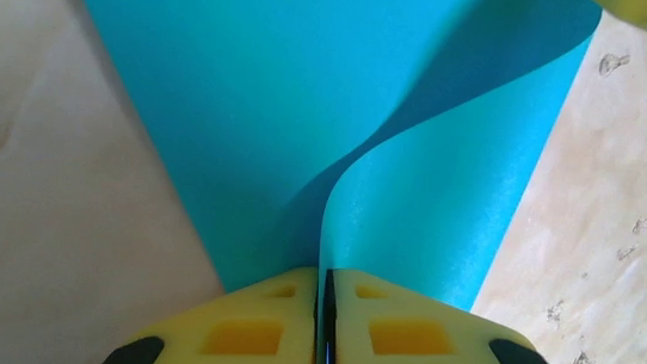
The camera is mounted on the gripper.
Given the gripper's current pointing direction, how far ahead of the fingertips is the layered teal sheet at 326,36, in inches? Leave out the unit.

0.3

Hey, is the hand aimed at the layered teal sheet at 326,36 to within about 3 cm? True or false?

False.

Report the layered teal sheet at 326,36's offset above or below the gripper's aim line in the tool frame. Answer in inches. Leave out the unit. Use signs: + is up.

2.0

